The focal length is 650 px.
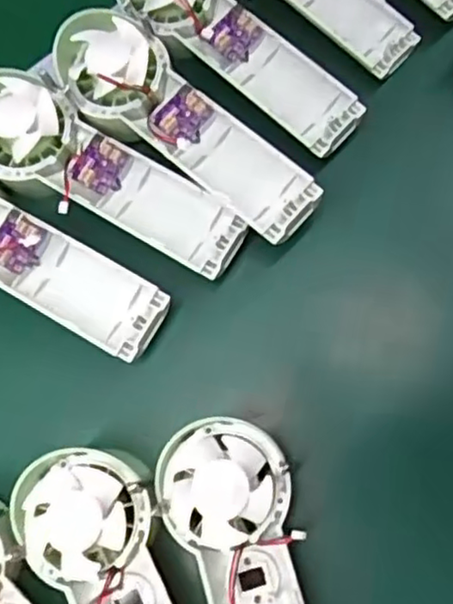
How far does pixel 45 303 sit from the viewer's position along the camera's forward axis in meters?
0.37

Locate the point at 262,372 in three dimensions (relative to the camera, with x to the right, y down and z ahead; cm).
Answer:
(2.4, 4.5, 43.2)

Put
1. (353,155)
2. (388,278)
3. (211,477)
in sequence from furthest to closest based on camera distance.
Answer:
(388,278) → (353,155) → (211,477)

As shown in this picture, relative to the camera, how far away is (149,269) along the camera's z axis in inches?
15.69

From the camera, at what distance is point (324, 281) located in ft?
1.42

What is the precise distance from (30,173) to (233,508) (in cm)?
21.4

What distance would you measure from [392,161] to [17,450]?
1.185 ft

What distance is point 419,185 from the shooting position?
16.38 inches

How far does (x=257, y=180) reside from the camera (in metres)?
0.36

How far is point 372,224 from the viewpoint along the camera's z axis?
1.409 feet

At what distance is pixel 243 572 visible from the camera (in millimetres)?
332

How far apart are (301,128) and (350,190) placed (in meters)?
0.06

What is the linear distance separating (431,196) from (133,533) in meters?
0.27

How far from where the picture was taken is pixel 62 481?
325 millimetres

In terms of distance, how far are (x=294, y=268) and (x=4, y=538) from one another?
221mm

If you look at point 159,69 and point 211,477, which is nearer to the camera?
point 211,477

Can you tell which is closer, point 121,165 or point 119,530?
point 119,530

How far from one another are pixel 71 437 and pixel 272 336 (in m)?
0.22

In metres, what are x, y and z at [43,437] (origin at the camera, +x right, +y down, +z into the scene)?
(-0.145, 0.106, 0.545)

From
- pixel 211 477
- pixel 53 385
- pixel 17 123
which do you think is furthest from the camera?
pixel 53 385

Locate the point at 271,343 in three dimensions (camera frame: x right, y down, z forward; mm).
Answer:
(30, 26, 431)

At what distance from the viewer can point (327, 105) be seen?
1.216ft

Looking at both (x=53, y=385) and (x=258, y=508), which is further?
(x=53, y=385)
